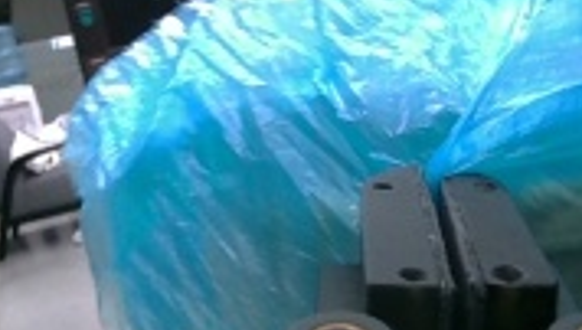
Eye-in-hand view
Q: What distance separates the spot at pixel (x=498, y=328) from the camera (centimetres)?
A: Around 7.9 centimetres.
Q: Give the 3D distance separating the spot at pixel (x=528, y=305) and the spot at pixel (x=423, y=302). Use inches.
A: approx 0.5 inches
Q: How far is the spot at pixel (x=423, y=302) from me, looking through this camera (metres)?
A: It's about 0.080 metres away.
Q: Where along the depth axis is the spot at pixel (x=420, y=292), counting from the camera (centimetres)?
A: It's about 7.9 centimetres away.
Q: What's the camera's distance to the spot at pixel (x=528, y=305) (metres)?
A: 0.078 metres.
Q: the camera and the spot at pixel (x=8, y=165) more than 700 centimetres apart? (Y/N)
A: N.
